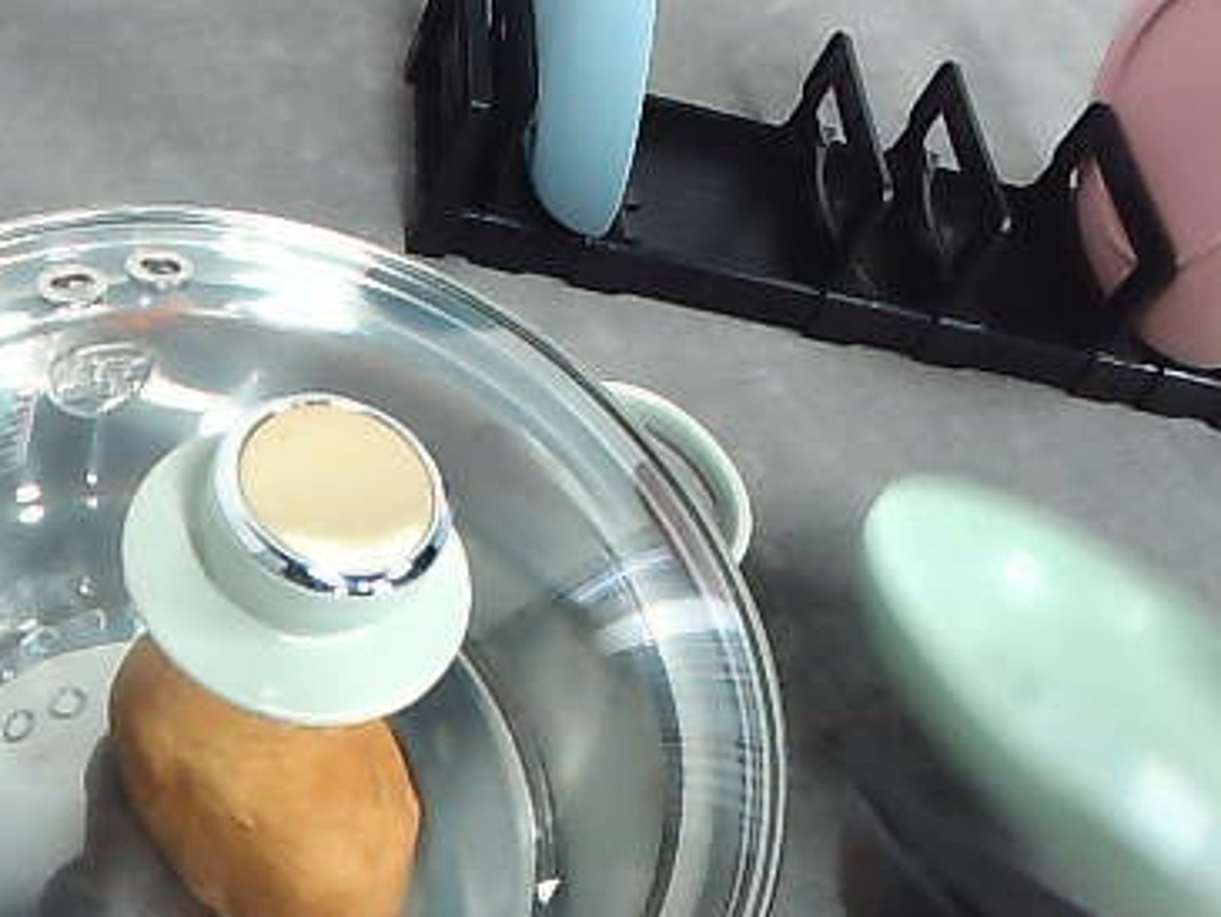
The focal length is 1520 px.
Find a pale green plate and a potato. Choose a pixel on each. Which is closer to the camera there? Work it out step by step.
Pale green plate: pixel (1179, 788), depth ≈ 45.4 cm
Potato: pixel (286, 821), depth ≈ 34.6 cm
Compare the depths: 34.6 < 45.4
Closer: potato
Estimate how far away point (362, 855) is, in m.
0.349
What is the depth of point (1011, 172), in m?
0.798
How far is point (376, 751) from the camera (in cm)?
35.8
